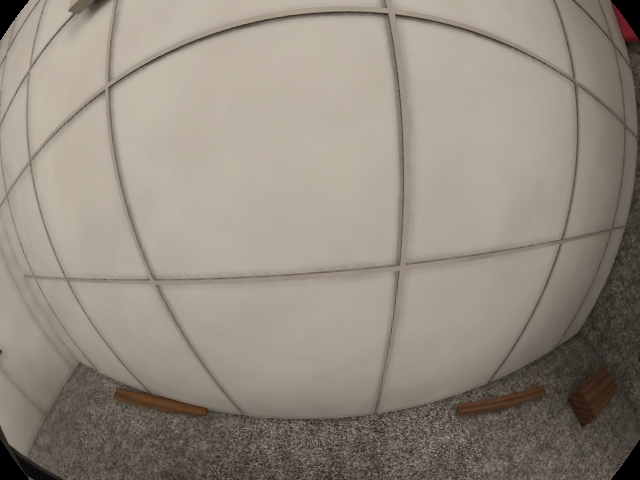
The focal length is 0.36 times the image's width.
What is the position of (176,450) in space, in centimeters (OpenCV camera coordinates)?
(-66.2, 97.2, 56.8)

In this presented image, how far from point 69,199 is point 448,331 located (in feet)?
3.919

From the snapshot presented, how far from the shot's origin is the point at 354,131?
0.343m

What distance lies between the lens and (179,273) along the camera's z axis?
1.512 ft

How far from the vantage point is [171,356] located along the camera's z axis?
61.7 cm

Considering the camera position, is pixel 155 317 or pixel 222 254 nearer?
pixel 222 254

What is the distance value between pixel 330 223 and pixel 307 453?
0.936m

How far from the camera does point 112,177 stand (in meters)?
0.357

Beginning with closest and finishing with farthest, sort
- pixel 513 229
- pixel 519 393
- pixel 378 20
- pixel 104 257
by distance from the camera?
pixel 378 20 < pixel 513 229 < pixel 104 257 < pixel 519 393

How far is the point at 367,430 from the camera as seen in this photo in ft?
2.348

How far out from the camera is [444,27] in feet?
0.797

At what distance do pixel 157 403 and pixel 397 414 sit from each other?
1220 mm

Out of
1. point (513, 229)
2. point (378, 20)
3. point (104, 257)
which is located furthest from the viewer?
point (104, 257)

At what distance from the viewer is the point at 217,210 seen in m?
0.399

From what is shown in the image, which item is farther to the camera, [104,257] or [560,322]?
[560,322]

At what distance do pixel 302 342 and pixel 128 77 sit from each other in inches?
29.94

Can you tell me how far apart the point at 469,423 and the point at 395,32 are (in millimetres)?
1330

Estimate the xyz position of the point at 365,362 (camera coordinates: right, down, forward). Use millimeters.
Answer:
(134, 360, 592)

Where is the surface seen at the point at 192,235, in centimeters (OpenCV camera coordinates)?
(-26.4, -0.9, 42.0)

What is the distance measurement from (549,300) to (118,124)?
1435 mm

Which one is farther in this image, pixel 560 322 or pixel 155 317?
pixel 560 322

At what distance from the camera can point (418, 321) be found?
1.717ft

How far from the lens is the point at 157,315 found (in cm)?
52.7
